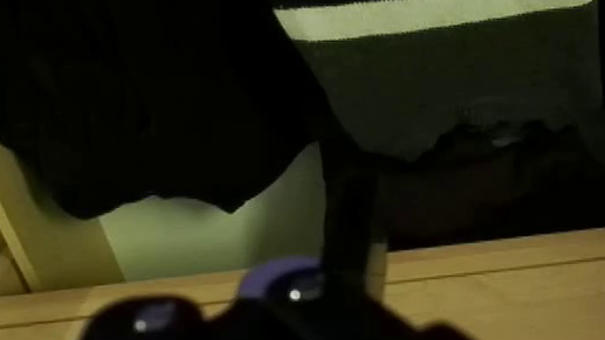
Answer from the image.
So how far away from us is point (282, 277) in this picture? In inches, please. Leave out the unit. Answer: 4.7
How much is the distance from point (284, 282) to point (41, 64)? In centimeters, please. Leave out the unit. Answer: 66.9
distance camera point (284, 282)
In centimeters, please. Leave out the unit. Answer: 11.9
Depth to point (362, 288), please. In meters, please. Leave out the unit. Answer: 0.124
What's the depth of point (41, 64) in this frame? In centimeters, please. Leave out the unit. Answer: 74.8
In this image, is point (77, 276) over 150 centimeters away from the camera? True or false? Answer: False
